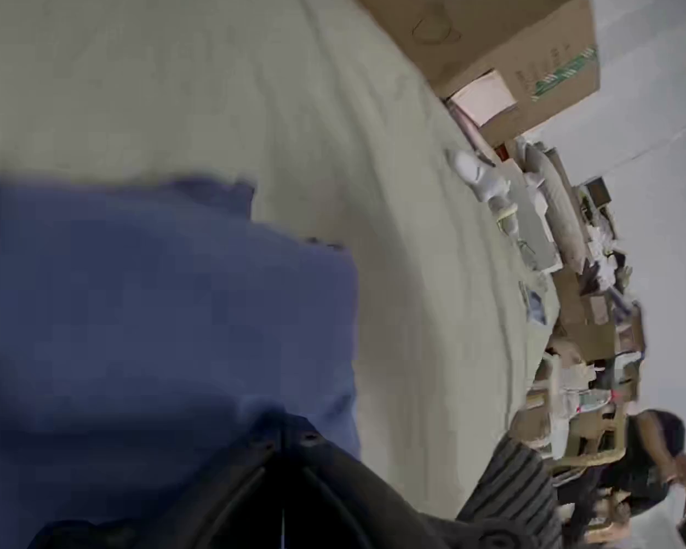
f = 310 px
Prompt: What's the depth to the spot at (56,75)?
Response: About 0.075 m from the camera.

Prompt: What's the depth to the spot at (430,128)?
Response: About 0.371 m from the camera.

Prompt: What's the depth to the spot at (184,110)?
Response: About 0.115 m from the camera.

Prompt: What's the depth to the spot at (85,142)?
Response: About 0.080 m from the camera.

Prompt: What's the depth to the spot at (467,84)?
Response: About 0.601 m from the camera.

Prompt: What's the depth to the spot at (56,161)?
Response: About 0.071 m from the camera.

